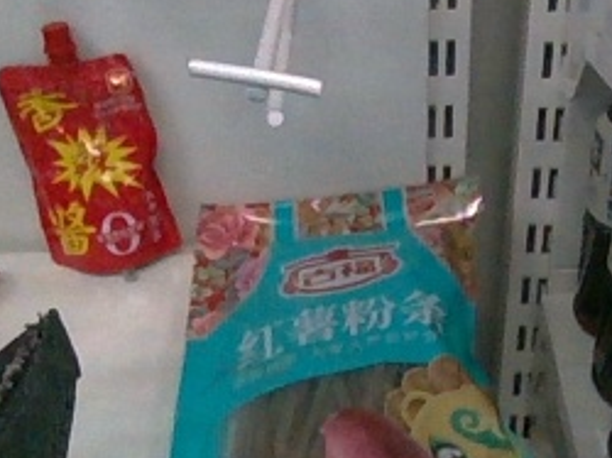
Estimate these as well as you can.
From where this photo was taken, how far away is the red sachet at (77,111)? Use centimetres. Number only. 64.9
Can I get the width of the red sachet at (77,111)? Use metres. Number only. 0.087
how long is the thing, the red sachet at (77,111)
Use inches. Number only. 7.0
